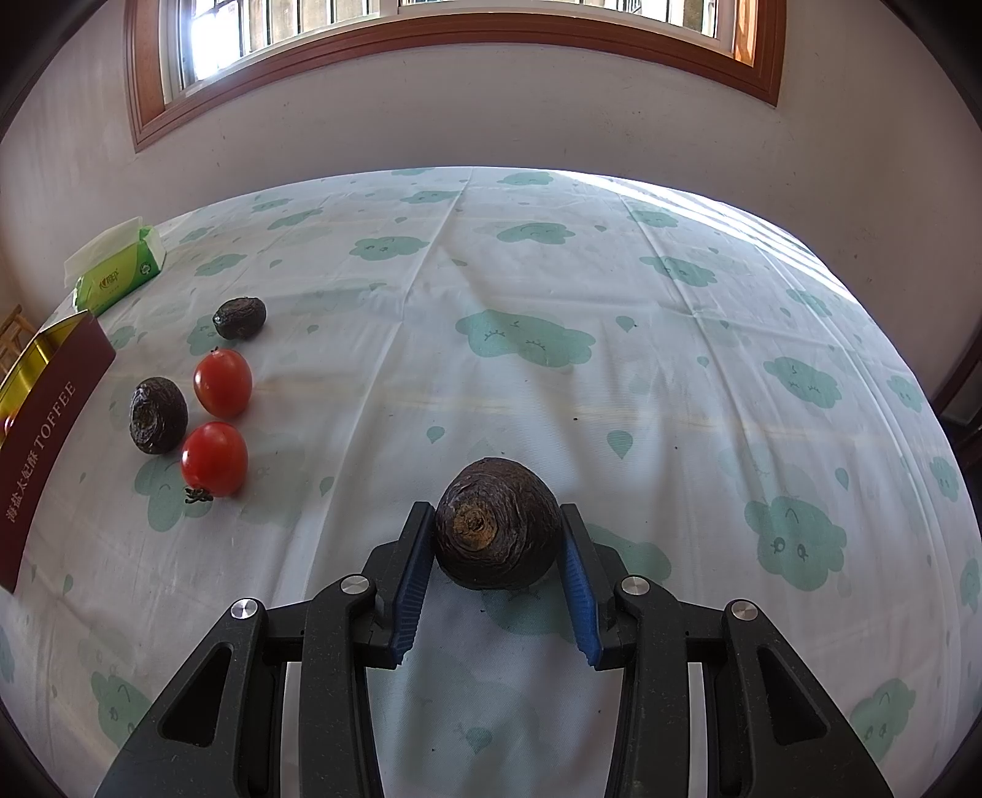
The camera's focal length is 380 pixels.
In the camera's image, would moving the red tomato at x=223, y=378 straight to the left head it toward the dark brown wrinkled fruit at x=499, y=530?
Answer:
No.
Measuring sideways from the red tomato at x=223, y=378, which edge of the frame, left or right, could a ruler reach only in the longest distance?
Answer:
Right.
